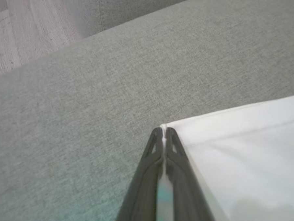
Tell me the distance from the viewpoint to point (x=168, y=78). Tell me briefly. -> Point (x=168, y=78) has a depth from the camera of 12.6 centimetres.
Roughly how far is point (x=239, y=12) from point (x=51, y=182) in the actual scene? Tell me briefly. -> Between point (x=239, y=12) and point (x=51, y=182), the distance is 21.7 centimetres.
How far away from the viewer does point (x=1, y=163) sit? Tell me briefly. -> The camera sees point (x=1, y=163) at a depth of 11.6 centimetres.
